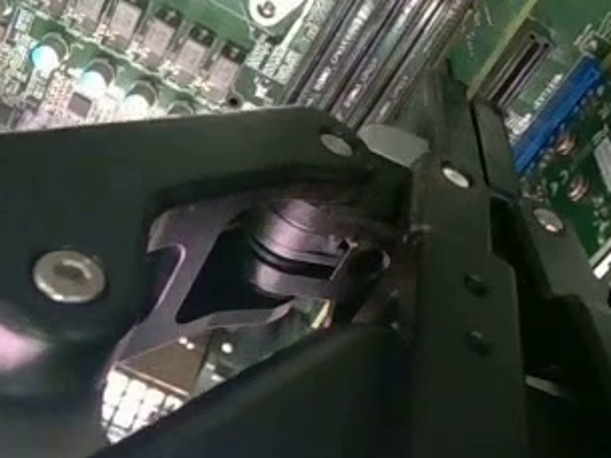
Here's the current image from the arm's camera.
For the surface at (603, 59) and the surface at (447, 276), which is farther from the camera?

surface at (603, 59)

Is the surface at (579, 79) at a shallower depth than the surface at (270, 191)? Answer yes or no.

No.

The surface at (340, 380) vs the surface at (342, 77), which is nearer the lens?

surface at (340, 380)

